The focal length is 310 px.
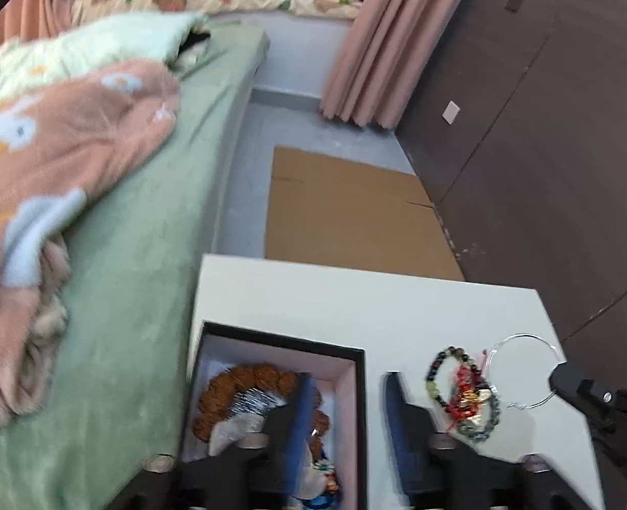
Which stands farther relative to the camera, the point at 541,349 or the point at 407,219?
the point at 407,219

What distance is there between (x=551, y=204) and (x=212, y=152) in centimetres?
80.8

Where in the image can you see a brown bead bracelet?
[247,378]

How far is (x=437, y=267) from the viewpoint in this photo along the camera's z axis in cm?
99.9

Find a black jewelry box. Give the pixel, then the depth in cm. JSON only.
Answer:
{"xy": [361, 435], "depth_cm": 15.2}

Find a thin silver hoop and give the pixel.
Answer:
(523,371)

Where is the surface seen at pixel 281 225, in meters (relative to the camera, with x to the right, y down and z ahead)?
(-0.098, -0.091, 0.952)

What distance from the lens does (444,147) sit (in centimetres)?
117.9

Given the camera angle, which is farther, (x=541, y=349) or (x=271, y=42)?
(x=271, y=42)

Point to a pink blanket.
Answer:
(28, 190)

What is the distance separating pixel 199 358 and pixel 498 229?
955 mm

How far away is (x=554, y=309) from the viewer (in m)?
0.615

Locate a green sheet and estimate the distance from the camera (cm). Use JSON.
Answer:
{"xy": [139, 261], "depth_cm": 25.7}

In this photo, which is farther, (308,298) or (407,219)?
(407,219)

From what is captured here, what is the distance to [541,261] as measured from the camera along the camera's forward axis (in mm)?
681

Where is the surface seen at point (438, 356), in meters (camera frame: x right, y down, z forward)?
(0.114, 0.091, 0.259)

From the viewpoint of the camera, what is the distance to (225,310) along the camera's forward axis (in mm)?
244

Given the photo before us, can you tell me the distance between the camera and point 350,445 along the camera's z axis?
0.159 m

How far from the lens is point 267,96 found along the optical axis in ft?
4.834

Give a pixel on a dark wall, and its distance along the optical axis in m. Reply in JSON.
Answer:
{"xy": [572, 149], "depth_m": 0.588}

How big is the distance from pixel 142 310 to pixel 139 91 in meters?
0.376

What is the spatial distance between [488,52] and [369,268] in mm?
986

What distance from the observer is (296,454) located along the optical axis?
6.7 cm
